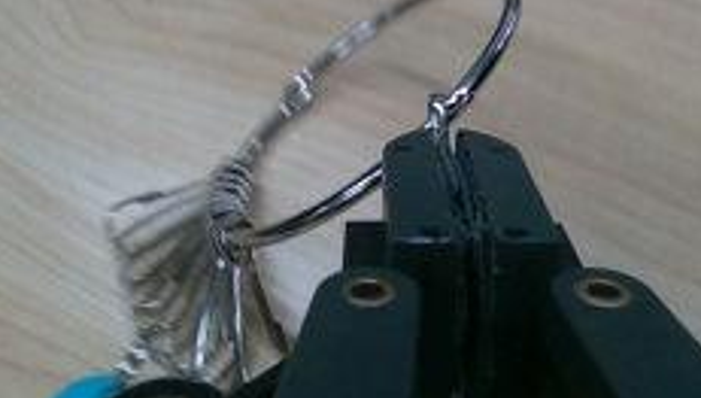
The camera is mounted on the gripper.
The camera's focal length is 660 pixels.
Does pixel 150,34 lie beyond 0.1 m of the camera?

yes

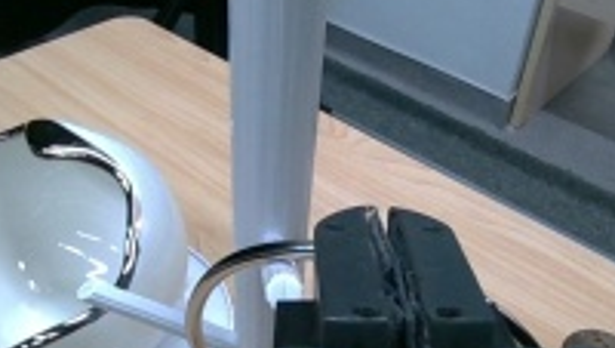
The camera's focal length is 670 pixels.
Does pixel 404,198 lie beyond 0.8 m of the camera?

no

